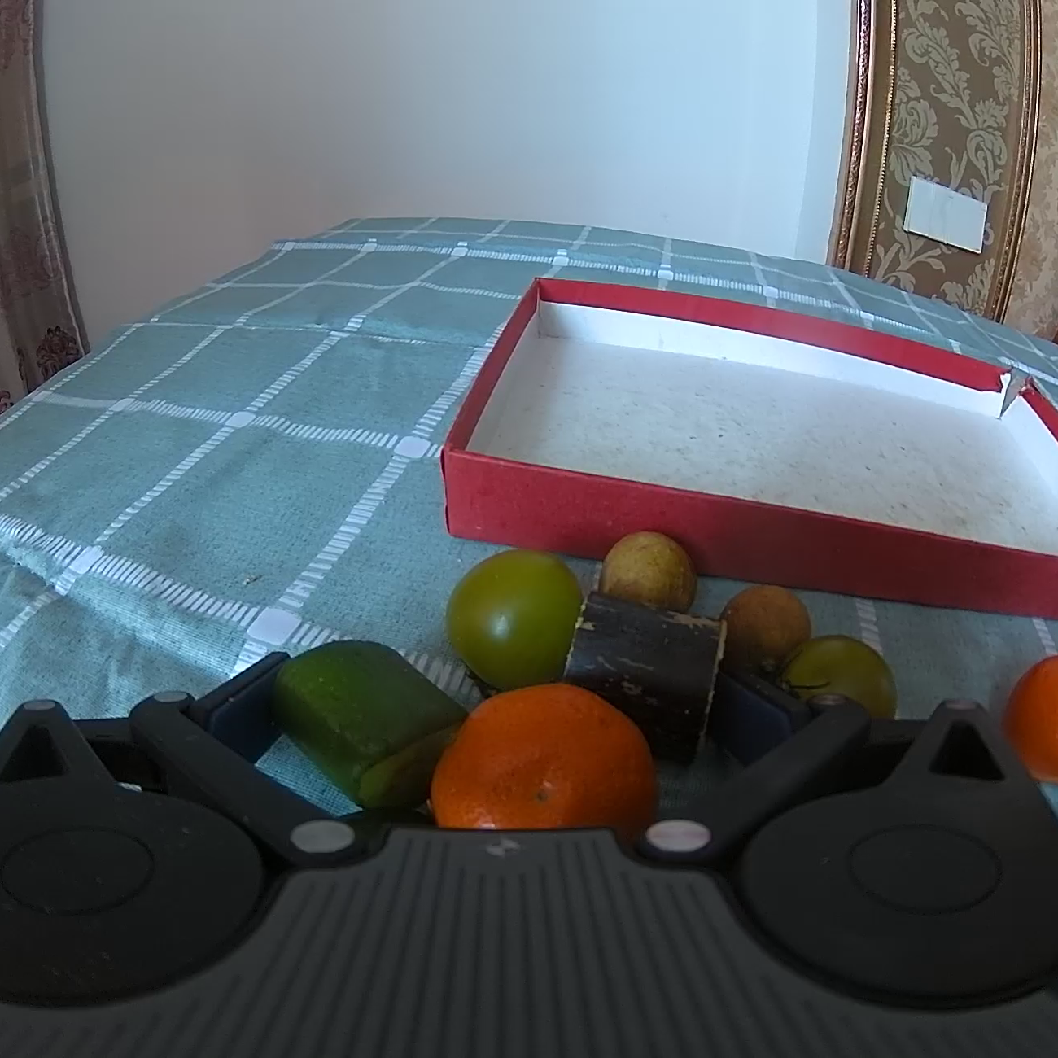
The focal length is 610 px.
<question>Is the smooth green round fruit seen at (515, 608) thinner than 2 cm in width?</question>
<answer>No.</answer>
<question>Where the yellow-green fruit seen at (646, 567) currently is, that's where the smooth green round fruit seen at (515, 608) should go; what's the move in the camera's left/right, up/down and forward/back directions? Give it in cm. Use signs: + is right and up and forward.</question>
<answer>3.5, 0.8, 1.7</answer>
